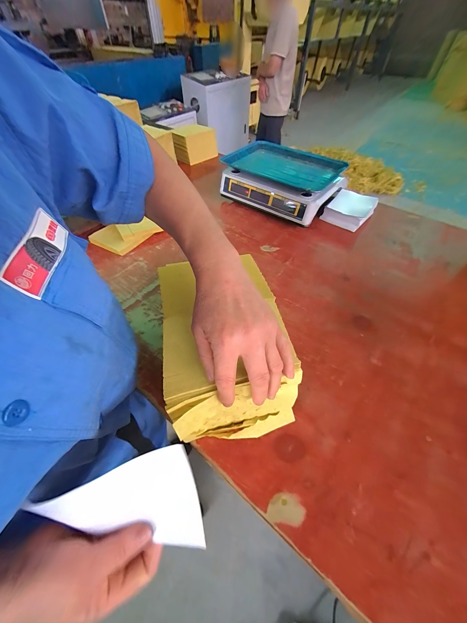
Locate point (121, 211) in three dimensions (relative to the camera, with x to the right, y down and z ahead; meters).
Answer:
(-0.143, -0.128, 0.285)

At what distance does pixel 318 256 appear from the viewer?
22.88 inches

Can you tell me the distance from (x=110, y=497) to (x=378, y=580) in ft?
0.967

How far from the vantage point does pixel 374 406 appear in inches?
13.51

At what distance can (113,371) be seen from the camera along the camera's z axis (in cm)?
23.6

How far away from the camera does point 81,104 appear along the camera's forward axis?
22.1 centimetres

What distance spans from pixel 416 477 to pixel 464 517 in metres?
0.055

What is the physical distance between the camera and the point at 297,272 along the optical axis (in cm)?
54.1

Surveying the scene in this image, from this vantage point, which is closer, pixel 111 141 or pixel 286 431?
pixel 111 141

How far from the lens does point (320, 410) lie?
1.119 feet

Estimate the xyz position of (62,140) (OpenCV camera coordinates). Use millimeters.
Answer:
(-151, -151, 197)

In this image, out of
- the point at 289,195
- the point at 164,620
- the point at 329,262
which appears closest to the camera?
the point at 329,262

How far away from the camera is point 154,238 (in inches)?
23.93

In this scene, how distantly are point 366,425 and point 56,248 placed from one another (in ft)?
1.408

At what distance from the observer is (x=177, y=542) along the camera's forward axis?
21.5cm

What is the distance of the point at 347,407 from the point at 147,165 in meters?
0.432

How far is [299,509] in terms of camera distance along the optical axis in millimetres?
271

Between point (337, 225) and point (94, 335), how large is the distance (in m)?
0.693

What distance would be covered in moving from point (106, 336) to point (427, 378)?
484 millimetres

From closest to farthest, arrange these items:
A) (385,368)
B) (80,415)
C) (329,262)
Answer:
(80,415) < (385,368) < (329,262)

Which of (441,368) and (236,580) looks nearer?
(441,368)

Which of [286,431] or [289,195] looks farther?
[289,195]

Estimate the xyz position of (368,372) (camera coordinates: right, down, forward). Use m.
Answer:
(0.231, 0.104, 0.382)
